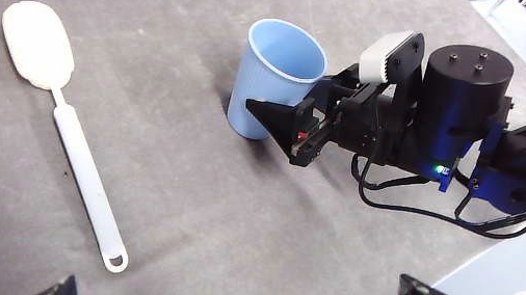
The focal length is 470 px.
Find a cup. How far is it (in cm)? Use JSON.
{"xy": [273, 77], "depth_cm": 43.2}
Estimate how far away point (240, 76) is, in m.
0.473
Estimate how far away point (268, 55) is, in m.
0.485
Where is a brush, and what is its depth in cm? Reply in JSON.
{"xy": [69, 133], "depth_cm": 42.4}
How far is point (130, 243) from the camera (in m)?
0.414
